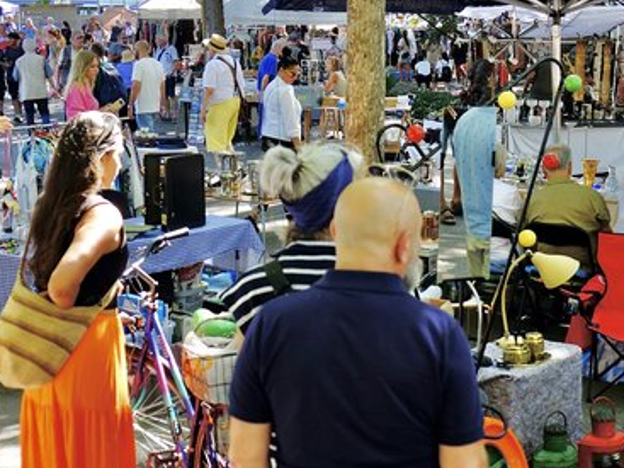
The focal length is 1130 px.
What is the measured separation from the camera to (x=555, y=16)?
9.83 meters

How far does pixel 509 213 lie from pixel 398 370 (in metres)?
6.06

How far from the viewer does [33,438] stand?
3.97 metres

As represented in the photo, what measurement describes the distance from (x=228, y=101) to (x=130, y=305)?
697cm

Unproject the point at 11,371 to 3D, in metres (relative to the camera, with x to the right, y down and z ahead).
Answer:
(-1.00, 0.46, 3.85)

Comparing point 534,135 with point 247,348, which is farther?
point 534,135

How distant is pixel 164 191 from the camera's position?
6.93 m

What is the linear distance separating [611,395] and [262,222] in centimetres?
357

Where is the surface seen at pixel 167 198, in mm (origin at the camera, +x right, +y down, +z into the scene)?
(-872, -217, 6924)

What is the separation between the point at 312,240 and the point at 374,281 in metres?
1.08

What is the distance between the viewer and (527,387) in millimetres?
4788

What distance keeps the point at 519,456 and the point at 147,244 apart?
2.99 meters

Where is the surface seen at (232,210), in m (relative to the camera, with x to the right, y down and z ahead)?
(-0.83, -0.25, 11.89)

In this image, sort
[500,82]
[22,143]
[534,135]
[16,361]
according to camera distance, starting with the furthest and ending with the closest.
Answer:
1. [500,82]
2. [534,135]
3. [22,143]
4. [16,361]

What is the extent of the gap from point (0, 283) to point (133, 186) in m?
1.35

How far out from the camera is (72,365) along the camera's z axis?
387 cm

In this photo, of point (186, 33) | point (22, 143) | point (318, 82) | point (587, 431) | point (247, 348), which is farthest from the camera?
point (186, 33)

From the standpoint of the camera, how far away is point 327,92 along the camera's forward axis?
17.4m

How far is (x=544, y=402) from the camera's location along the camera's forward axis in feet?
16.1

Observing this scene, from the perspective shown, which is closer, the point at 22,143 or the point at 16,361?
the point at 16,361

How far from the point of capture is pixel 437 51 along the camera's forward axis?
28.4m

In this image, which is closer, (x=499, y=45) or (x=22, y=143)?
(x=22, y=143)

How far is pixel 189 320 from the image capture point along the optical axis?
258 inches
